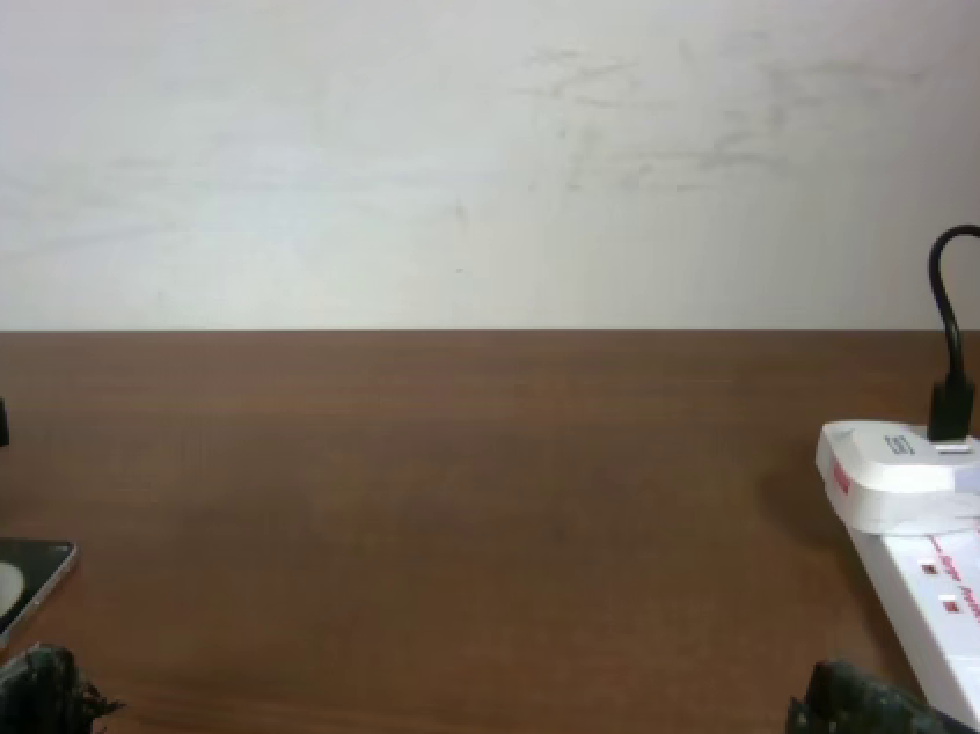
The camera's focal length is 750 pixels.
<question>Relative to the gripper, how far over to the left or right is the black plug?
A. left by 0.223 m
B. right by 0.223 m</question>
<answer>B. right by 0.223 m</answer>
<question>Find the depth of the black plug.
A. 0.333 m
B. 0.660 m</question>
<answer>A. 0.333 m</answer>
